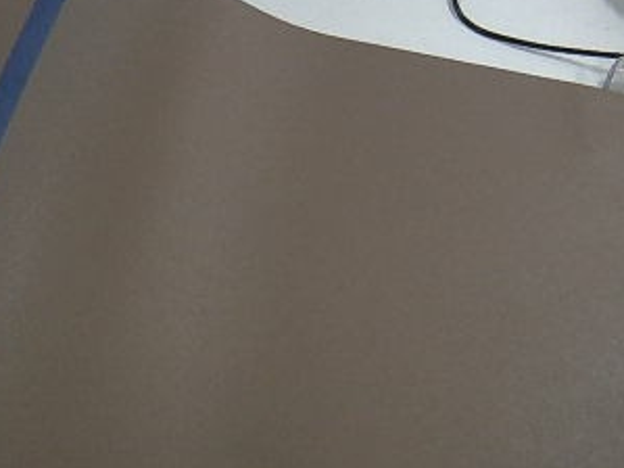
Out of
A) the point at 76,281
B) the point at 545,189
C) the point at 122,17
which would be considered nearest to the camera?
the point at 76,281

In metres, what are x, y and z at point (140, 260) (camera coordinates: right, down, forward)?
(-0.052, 0.008, 0.297)

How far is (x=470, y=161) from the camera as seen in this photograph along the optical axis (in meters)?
0.342

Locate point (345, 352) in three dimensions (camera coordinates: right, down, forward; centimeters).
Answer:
(1.0, 3.5, 28.5)

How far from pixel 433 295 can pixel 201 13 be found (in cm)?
14.6

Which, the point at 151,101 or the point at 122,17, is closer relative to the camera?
the point at 151,101

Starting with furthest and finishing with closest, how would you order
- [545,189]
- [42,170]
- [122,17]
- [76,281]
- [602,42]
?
1. [602,42]
2. [122,17]
3. [545,189]
4. [42,170]
5. [76,281]

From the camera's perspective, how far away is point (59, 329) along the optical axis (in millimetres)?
277

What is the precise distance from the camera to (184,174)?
1.052 feet

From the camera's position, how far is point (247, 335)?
0.284m

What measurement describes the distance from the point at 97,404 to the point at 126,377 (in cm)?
1.1

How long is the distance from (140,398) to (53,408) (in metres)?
0.023

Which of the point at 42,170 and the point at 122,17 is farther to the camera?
the point at 122,17

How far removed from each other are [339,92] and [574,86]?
3.69 inches

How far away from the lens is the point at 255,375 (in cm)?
27.6

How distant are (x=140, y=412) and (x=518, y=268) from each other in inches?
5.11

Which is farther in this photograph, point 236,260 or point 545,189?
point 545,189

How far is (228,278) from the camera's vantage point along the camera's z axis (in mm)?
296

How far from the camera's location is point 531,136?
0.354 m

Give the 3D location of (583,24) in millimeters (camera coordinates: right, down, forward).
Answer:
(160, -124, 577)

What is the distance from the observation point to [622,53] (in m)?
0.555

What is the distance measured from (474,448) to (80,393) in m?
0.111

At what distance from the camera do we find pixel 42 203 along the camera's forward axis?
30.5 centimetres
